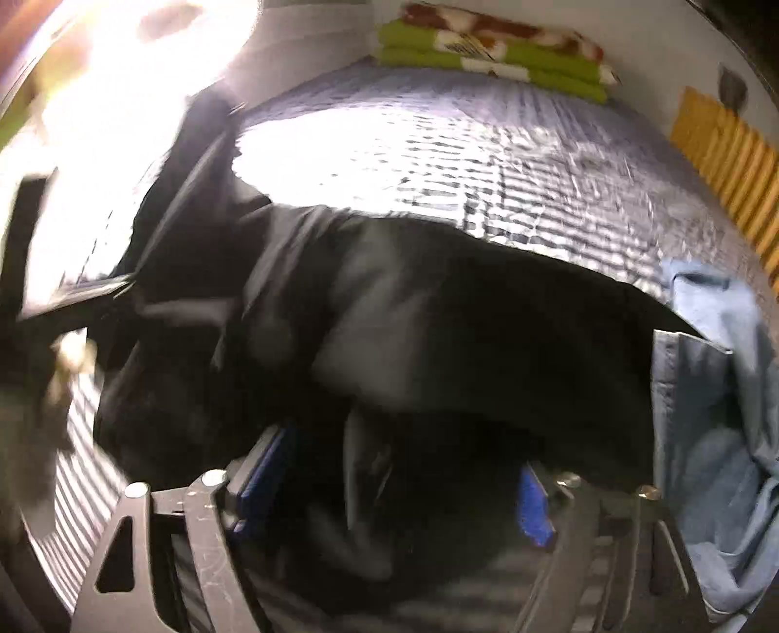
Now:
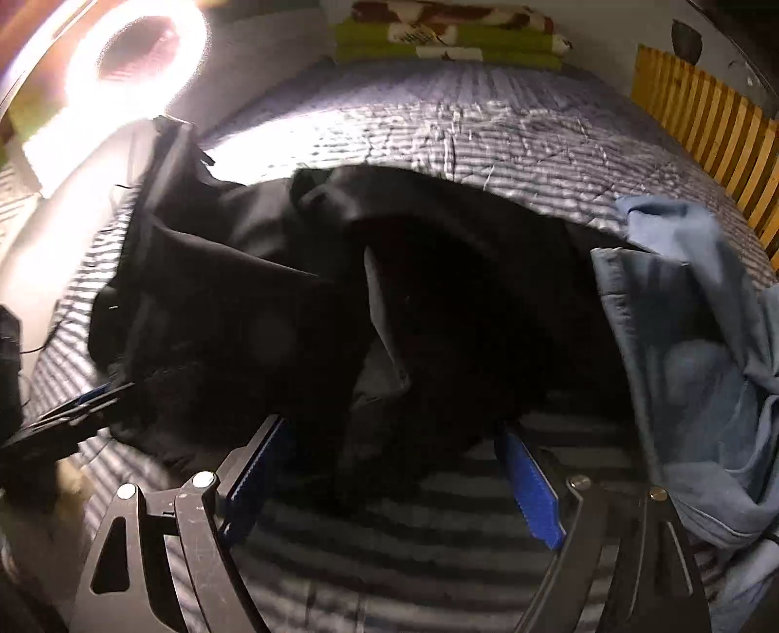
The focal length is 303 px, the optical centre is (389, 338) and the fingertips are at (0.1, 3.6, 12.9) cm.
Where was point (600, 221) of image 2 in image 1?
[644, 283]
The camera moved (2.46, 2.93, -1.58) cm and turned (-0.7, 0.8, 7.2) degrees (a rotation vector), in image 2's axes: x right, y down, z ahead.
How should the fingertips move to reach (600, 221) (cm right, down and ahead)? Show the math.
Match in image 1: (644, 283)
Lens distortion: too large to triangulate
Estimated depth ≈ 22.1 cm
Right of the camera ≈ 20.1 cm
Down from the camera ≈ -11.2 cm
Offset = (right, down, depth) - fingertips = (20.1, -11.2, 22.1) - (0.1, 3.6, 12.9) = (20.0, -14.8, 9.2) cm
Between the fingers? no
